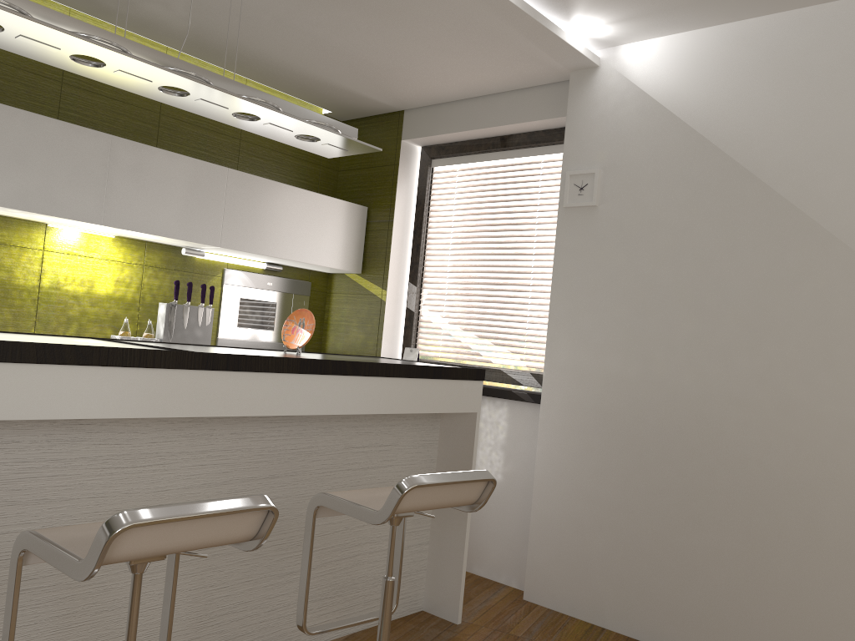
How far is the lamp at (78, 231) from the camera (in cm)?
373.4
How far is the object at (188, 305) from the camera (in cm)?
403.3
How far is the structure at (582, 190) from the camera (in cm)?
365.0
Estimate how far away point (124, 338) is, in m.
3.793
